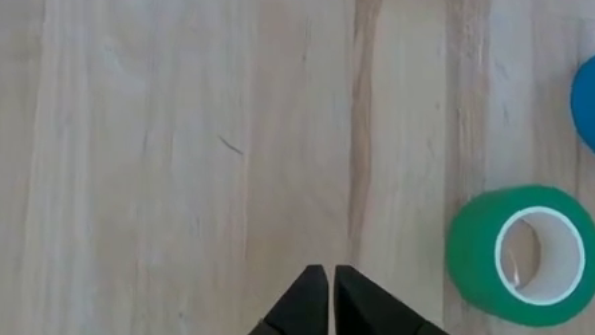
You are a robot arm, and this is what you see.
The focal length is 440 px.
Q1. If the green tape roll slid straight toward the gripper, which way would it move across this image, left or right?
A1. left

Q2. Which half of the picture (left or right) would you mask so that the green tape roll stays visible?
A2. left

